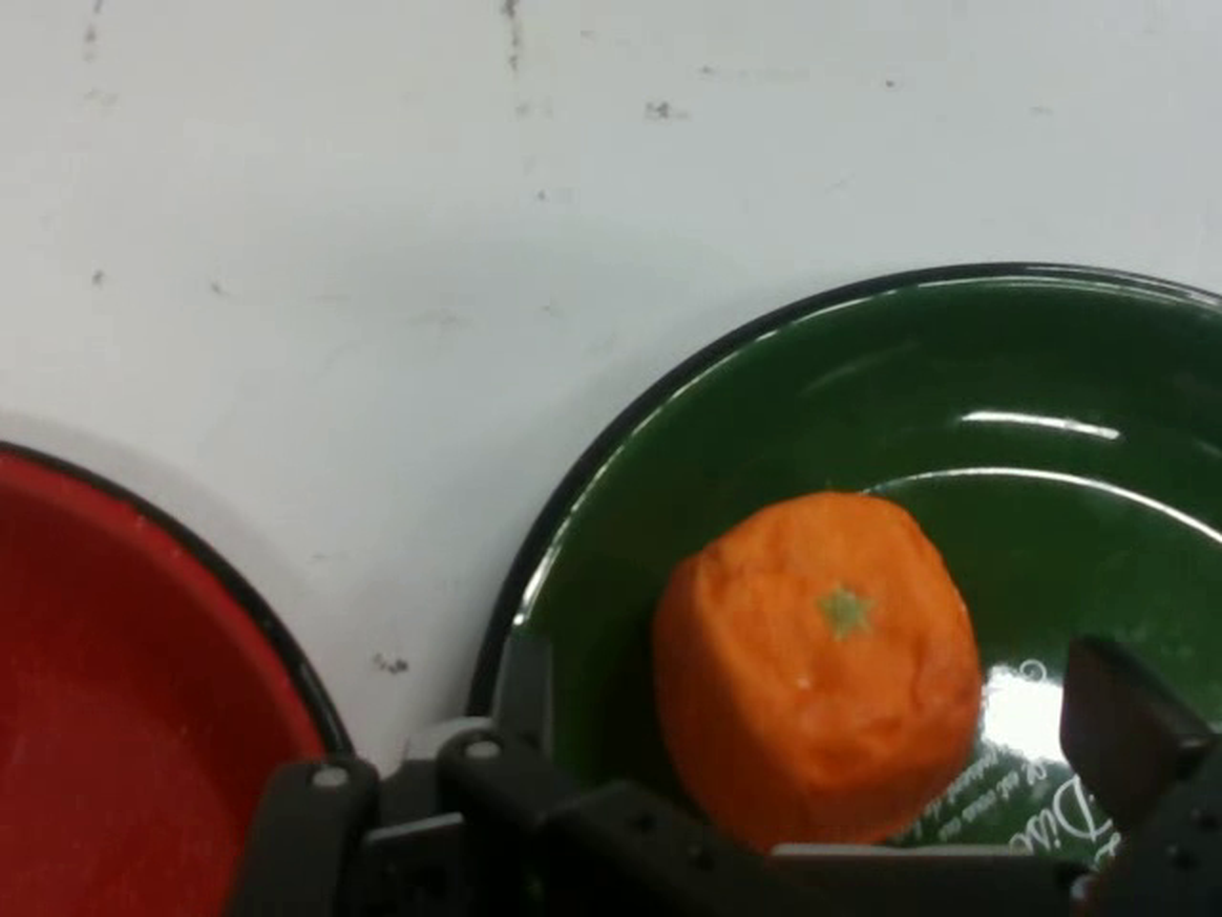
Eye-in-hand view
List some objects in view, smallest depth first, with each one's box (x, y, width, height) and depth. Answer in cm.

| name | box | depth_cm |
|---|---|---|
| orange carrot piece | [653, 493, 328, 357] | 18.8 |
| red plate | [0, 445, 348, 472] | 22.9 |
| green plate | [472, 264, 750, 594] | 25.3 |

